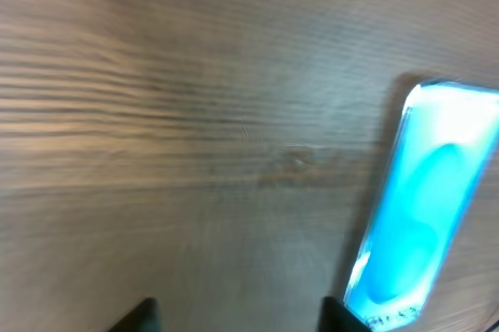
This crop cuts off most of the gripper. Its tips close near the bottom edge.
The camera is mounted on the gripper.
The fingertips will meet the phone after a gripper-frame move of 9.4cm to the right, 3.7cm up and 8.0cm forward.
